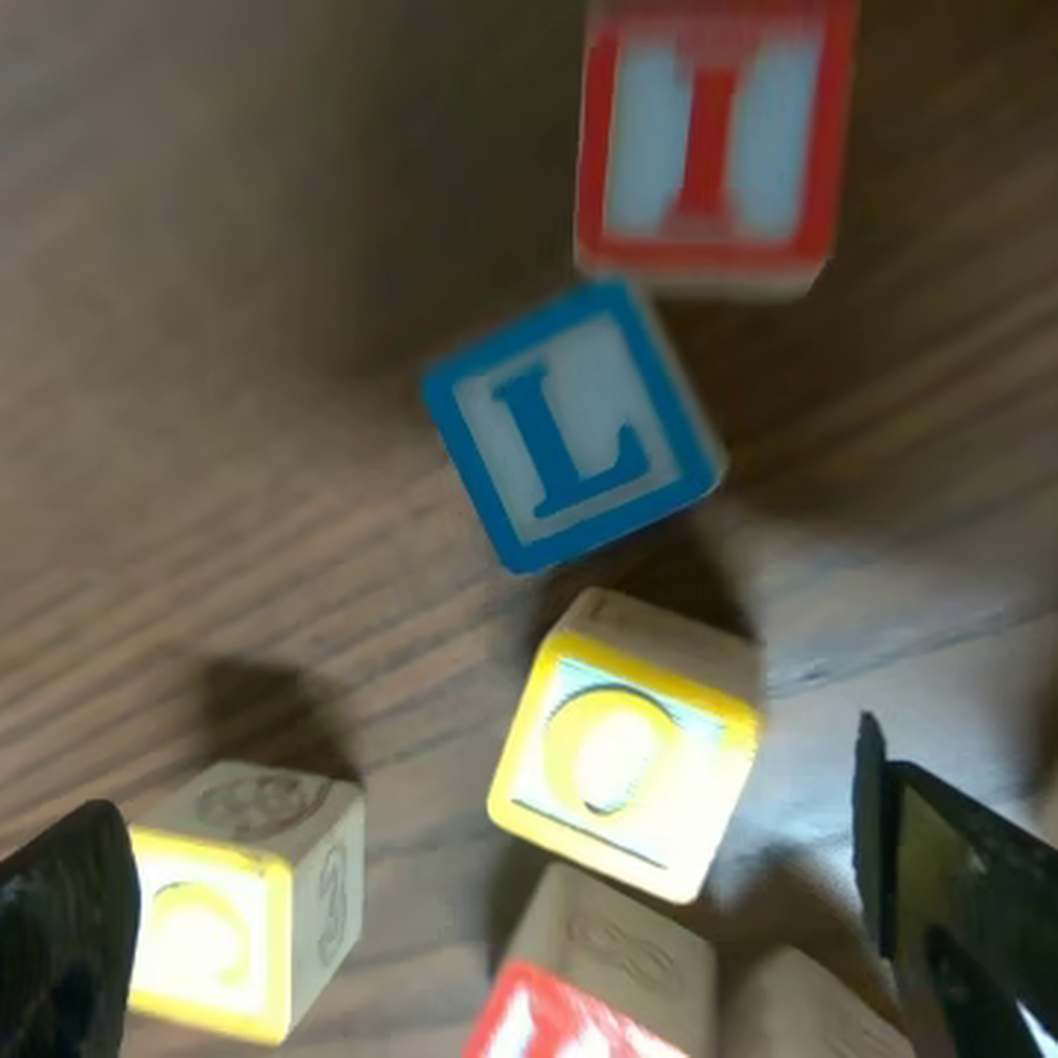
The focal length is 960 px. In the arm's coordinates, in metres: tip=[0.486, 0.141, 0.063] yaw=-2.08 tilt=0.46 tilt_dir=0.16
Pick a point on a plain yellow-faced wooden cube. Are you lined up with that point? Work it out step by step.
Plain yellow-faced wooden cube: at (633, 745)
Spot straight below the gripper: (547, 774)
Offset right in the image ≈ 0.012 m
Offset up in the image ≈ 0.005 m
Image right, in the arm's axes = (cos(yaw), sin(yaw)) = (cos(-2.08), sin(-2.08)) = (-0.487, -0.873)
Image up, in the arm's axes = (-sin(yaw), cos(yaw)) = (0.873, -0.487)
Move = offset right × image right + offset up × image up = 0.012 × (-0.487, -0.873) + 0.005 × (0.873, -0.487) = (-0.001, -0.013) m
New position = tip + move = (0.486, 0.141) + (-0.001, -0.013) = (0.485, 0.128) m
Distance to move = √((-0.001)² + (-0.013)²) = 0.013 m
Lined up (within 0.02 m)? 0.013 < 0.02, so yes
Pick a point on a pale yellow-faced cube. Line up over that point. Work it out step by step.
Pale yellow-faced cube: at (800, 1015)
Spot straight below the gripper: (547, 774)
Offset right in the image ≈ 0.033 m
Offset up in the image ≈ -0.037 m
Image right, in the arm's axes = (cos(yaw), sin(yaw)) = (cos(-2.08), sin(-2.08)) = (-0.487, -0.873)
Image up, in the arm's axes = (-sin(yaw), cos(yaw)) = (0.873, -0.487)
Move = offset right × image right + offset up × image up = 0.033 × (-0.487, -0.873) + (-0.037) × (0.873, -0.487) = (-0.048, -0.011) m
New position = tip + move = (0.486, 0.141) + (-0.048, -0.011) = (0.438, 0.130) m
Distance to move = √((-0.048)² + (-0.011)²) = 0.049 m
Lined up to begin with (within 0.02 m)? 0.049 ≥ 0.02, so no
